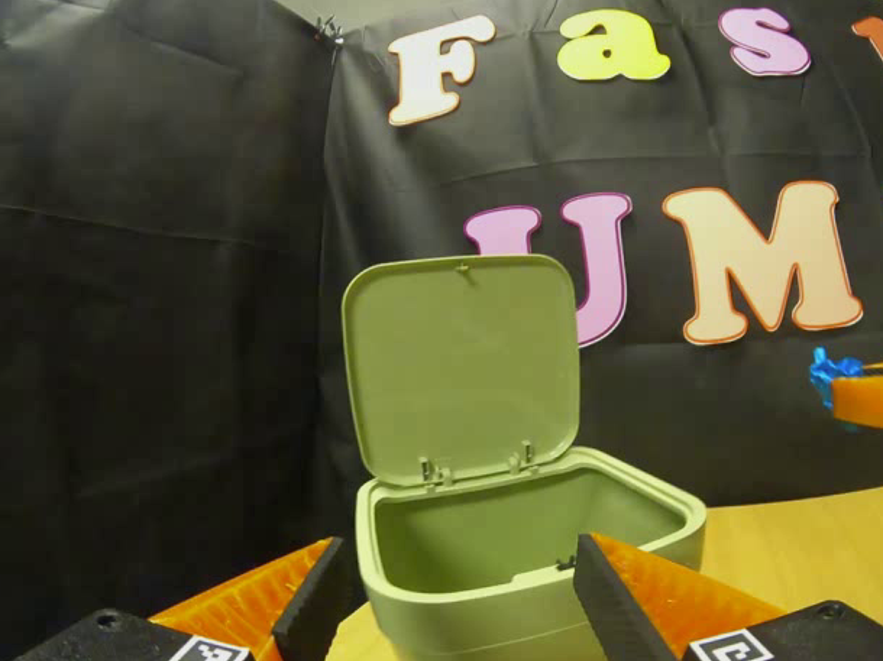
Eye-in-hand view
(1) i need the depth for the lid at 459,326
Roughly is fine.
Solution: 350 mm
(2) Check whether the width of the lid at 459,326 is under 400 mm.
Solution: Yes
(3) How far does the camera sit from the bin at 479,502? Roughly is fine.
Solution: 379 mm
